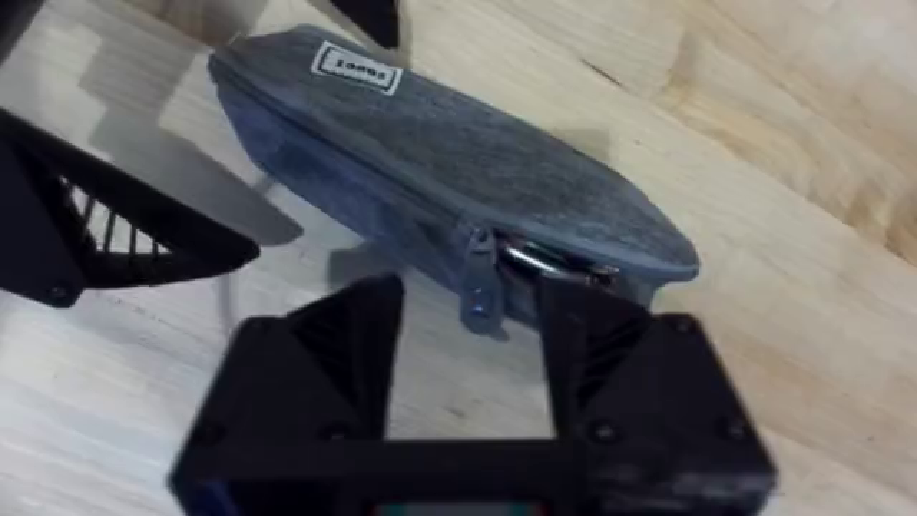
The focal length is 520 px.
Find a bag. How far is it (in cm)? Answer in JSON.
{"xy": [489, 205], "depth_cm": 20.3}
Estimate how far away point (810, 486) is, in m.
0.351
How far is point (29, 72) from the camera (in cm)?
25.0
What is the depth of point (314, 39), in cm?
23.6
